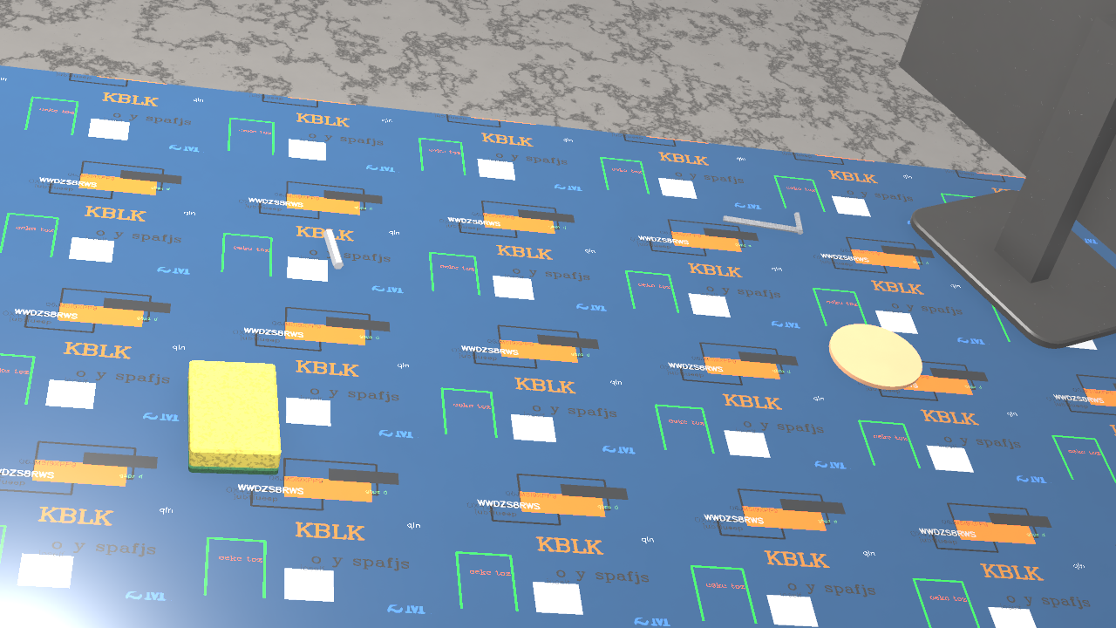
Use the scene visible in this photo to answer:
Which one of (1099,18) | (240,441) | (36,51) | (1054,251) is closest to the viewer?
(240,441)

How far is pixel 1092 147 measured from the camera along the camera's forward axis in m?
1.681

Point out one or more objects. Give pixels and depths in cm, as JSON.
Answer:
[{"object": "coaster", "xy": [875, 357], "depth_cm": 164.5}, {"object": "hex key", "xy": [768, 224], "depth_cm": 177.6}]

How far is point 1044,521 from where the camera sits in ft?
4.994

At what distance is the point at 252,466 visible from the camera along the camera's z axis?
1372 millimetres

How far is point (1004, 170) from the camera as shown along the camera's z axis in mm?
3686

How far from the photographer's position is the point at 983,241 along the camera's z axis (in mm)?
1821

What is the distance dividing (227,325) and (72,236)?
169mm

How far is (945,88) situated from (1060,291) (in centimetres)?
24.7

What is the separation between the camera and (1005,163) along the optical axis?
370.8 cm

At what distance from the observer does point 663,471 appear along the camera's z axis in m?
1.475

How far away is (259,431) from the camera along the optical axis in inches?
54.39

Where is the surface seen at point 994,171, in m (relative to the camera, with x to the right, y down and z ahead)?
(0.885, -0.289, 3.675)

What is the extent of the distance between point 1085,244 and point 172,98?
92.8 cm

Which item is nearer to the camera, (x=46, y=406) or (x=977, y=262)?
(x=46, y=406)

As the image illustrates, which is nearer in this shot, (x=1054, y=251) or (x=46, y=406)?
(x=46, y=406)

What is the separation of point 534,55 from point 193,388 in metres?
2.347

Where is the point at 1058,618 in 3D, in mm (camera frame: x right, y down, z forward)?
(397, 241, 1434)
